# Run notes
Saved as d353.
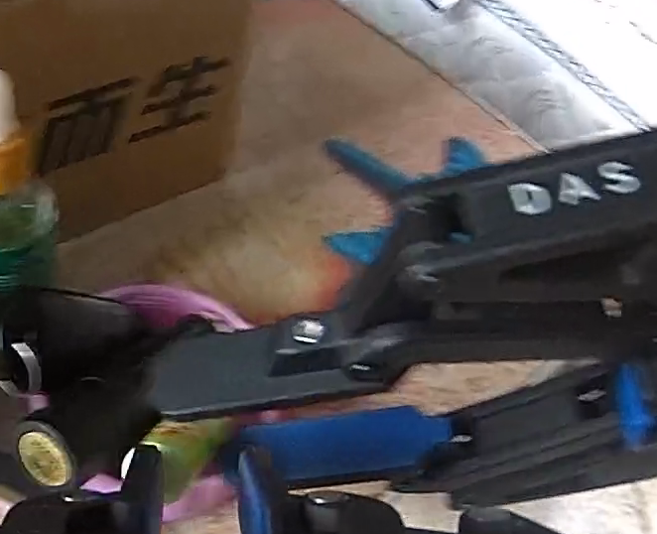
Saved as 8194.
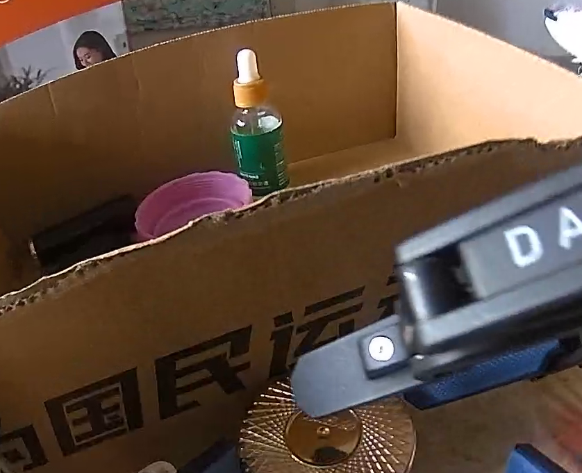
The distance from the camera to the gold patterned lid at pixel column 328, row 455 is 14.7 cm.
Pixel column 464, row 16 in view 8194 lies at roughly 184.1 cm from the camera.
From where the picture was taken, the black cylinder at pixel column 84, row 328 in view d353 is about 20.0 cm away.
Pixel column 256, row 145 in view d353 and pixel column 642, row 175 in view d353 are 23.8 cm apart.
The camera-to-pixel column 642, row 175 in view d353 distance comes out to 12.1 cm.
